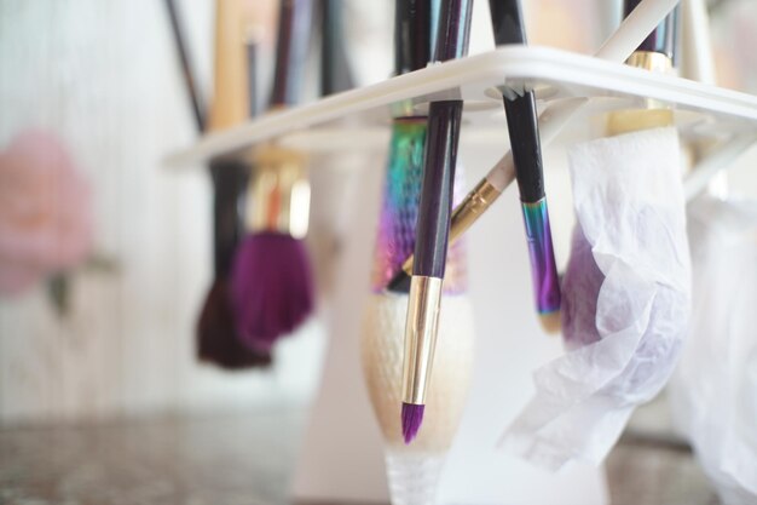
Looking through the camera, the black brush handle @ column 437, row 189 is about two hundred ninety-eight millimetres away.
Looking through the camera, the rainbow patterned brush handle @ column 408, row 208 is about three hundred thirty millimetres away.
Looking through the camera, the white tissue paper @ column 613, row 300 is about three hundred four millimetres away.
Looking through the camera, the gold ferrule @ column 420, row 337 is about two hundred ninety-six millimetres away.
